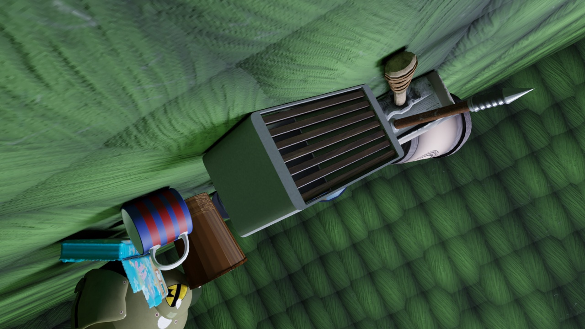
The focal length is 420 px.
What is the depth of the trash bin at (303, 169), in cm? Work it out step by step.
Edges: (216, 192), (382, 109)
Real size ≈ 24.2 cm
Apparent size = sqrt((382 - 216)^2 + (192 - 109)^2) = 186 px
Distance from the camera = focal length * real size / apparent size = 420 * 24.2 / 186 = 54.6 cm
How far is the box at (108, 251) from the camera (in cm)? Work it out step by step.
Edges: (63, 241), (166, 296)
Real size ≈ 20.2 cm
Apparent size = sqrt((166 - 63)^2 + (296 - 241)^2) = 117 px
Distance from the camera = focal length * real size / apparent size = 420 * 20.2 / 117 = 72.5 cm
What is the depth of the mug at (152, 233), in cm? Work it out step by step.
Edges: (147, 194), (175, 267)
Real size ≈ 11.3 cm
Apparent size = sqrt((175 - 147)^2 + (267 - 194)^2) = 78 px
Distance from the camera = focal length * real size / apparent size = 420 * 11.3 / 78 = 60.8 cm
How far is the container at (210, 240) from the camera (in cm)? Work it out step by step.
Edges: (186, 200), (225, 273)
Real size ≈ 17.7 cm
Apparent size = sqrt((225 - 186)^2 + (273 - 200)^2) = 83 px
Distance from the camera = focal length * real size / apparent size = 420 * 17.7 / 83 = 89.6 cm
